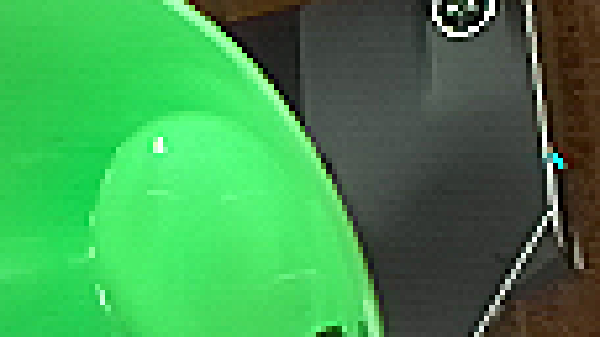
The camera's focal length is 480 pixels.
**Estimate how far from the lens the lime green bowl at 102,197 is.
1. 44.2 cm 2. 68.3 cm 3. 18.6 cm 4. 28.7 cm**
3

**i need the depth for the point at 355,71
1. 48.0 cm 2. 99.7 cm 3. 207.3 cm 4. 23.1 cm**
1

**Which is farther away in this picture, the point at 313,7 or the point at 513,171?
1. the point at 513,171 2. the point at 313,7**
2

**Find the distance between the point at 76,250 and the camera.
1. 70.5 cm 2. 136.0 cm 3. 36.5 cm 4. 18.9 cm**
4

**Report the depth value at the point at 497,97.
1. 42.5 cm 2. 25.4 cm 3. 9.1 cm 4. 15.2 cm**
1

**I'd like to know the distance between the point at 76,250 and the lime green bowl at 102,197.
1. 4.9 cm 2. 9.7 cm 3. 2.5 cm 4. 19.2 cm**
3

